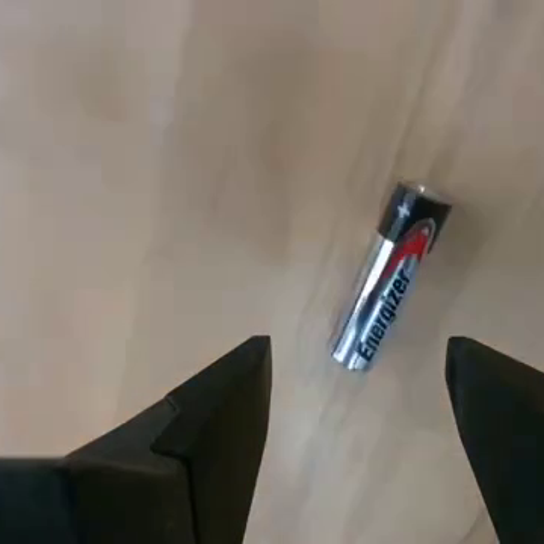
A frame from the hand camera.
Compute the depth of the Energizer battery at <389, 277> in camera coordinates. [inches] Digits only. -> 4.9
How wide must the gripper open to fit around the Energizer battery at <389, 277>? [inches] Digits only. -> 0.5
